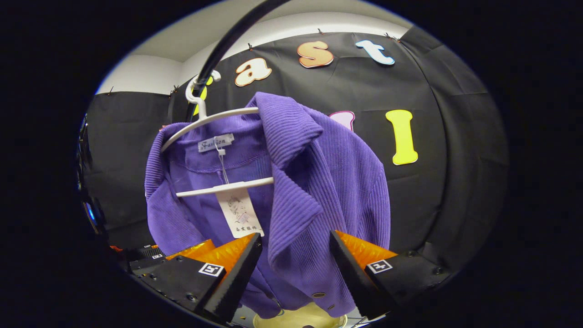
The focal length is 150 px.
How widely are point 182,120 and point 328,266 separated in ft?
3.760

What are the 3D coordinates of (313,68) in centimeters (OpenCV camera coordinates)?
(10.4, -56.6, 55.9)

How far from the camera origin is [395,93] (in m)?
0.484

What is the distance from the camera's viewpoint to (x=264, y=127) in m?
0.121

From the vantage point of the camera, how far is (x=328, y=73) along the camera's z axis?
1.802 feet

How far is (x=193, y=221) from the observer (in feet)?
0.555

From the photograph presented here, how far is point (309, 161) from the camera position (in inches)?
4.81

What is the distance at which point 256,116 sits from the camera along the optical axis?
0.498 feet

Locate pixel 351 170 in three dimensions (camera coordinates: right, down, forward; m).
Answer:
(0.058, 0.003, 0.136)

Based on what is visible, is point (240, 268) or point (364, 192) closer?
point (240, 268)

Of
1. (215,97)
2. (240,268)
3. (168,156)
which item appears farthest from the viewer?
(215,97)

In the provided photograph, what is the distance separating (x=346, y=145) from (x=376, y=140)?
50.9cm

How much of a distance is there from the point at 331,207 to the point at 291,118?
0.308 feet

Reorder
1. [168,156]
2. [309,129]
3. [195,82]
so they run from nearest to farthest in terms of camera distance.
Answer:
[309,129], [195,82], [168,156]

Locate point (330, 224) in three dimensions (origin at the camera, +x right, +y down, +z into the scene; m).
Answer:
(0.035, 0.059, 0.122)

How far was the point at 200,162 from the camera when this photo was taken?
0.159 m

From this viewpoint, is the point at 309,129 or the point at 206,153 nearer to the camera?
the point at 309,129

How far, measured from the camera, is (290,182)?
105mm

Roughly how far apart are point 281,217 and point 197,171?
5.35 inches

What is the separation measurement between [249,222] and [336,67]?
2.600 ft

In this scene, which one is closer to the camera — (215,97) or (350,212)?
(350,212)

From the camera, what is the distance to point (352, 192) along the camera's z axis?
13.6cm

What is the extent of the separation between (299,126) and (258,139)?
60mm
